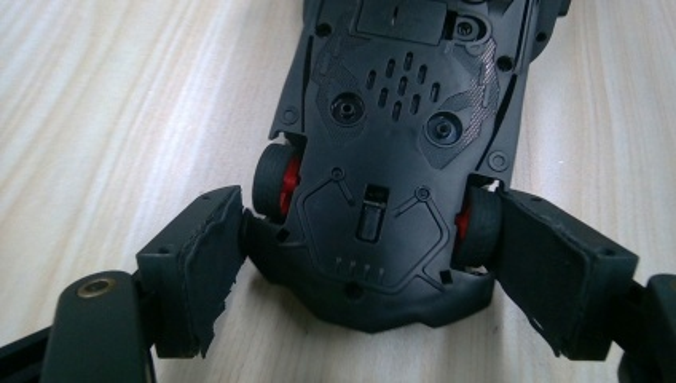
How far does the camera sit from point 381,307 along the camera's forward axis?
80 mm

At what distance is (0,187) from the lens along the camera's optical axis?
123 millimetres

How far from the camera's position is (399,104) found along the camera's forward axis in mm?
85

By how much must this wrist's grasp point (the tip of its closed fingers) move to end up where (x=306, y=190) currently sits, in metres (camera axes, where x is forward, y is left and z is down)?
(-0.028, 0.017, -0.008)

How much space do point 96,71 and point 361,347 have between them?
150 mm

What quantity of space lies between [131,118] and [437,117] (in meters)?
0.116

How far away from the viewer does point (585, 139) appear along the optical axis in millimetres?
127

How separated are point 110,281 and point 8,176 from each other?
10.2cm

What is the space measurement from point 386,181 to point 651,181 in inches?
4.13

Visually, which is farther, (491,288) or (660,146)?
(660,146)

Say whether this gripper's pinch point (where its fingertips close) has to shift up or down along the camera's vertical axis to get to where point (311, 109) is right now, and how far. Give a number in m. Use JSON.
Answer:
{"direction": "up", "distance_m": 0.028}

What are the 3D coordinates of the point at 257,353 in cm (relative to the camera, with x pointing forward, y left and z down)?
(10.1, 2.4, 4.7)

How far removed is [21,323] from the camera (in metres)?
0.105

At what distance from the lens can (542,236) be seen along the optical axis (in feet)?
0.234

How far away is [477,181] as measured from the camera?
0.086 metres

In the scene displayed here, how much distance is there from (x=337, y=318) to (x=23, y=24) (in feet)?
0.623

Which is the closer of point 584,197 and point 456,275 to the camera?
point 456,275

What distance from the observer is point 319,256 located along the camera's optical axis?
0.083 metres

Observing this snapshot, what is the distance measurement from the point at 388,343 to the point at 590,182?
90mm

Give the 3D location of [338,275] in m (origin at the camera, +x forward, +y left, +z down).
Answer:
(0.082, 0.000, 0.020)

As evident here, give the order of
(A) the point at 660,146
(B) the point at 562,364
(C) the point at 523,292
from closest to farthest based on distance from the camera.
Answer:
(C) the point at 523,292
(B) the point at 562,364
(A) the point at 660,146

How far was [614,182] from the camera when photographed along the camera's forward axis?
12.0 cm

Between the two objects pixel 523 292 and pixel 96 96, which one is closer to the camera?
pixel 523 292

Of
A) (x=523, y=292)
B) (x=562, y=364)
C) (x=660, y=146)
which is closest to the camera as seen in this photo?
(x=523, y=292)

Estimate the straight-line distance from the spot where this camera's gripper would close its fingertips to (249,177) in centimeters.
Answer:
4.4

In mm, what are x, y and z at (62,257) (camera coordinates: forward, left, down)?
(113, 90, 22)

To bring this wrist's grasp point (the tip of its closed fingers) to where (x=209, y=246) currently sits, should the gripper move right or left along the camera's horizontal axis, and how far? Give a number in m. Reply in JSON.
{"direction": "left", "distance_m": 0.037}
